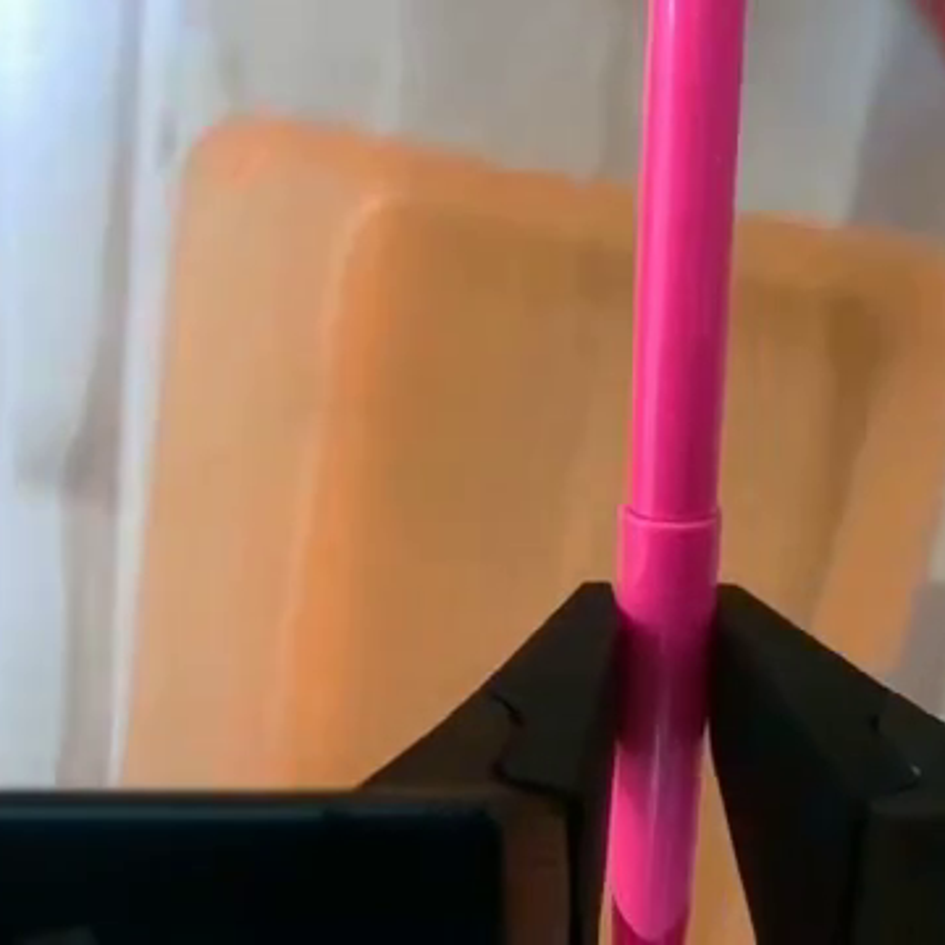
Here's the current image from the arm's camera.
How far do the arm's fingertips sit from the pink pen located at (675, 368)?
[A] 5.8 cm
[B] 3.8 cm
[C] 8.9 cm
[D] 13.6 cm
[B] 3.8 cm
